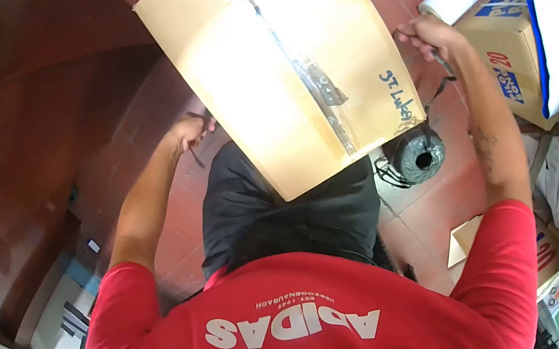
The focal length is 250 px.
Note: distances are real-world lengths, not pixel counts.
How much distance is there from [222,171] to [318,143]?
0.824 feet

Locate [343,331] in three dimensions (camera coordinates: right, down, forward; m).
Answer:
(0.055, 0.144, 0.189)

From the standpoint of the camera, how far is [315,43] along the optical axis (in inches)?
12.60

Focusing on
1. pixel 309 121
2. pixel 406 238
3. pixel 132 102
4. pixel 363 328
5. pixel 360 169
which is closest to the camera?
pixel 363 328

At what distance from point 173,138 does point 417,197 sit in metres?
0.751

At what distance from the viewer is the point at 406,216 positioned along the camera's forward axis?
79.3 cm

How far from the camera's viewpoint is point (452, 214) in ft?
2.629

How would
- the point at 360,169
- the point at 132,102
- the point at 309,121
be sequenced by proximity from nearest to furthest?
the point at 309,121, the point at 360,169, the point at 132,102

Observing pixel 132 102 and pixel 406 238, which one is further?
pixel 406 238

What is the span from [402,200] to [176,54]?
75.8 cm

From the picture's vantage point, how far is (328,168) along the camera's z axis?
1.368 ft

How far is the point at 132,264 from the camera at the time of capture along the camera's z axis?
26.9 cm

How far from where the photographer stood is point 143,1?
280mm

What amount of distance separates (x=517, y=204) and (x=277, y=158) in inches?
14.06

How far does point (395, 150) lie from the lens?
23.07 inches

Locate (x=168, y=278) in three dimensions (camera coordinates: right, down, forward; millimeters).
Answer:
(-531, 485, 1018)

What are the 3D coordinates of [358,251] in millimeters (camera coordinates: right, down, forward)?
(158, 157, 473)

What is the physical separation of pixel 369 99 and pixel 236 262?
0.358 meters

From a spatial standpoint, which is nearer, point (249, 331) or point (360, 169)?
point (249, 331)

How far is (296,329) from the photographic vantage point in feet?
0.672

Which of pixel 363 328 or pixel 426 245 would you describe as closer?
pixel 363 328

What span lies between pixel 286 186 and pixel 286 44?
234 mm

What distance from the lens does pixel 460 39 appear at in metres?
0.254
